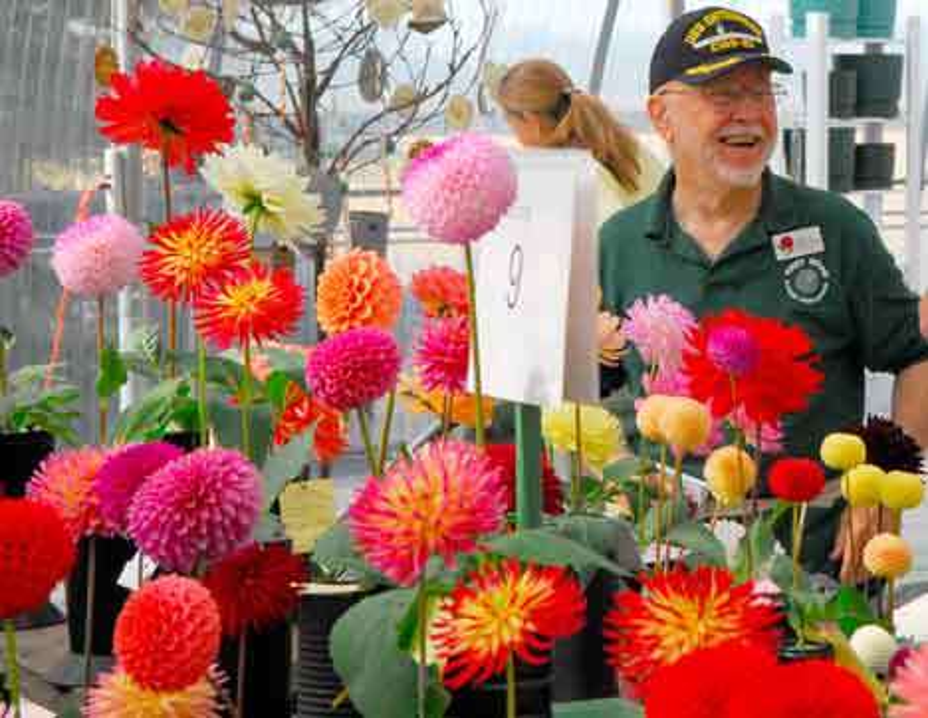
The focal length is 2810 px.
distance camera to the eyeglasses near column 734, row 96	163.7 in
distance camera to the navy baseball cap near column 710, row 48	158.7 in
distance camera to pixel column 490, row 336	76.3 in
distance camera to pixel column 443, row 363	77.3 in
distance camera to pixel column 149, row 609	60.8 in
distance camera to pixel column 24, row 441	105.7 in
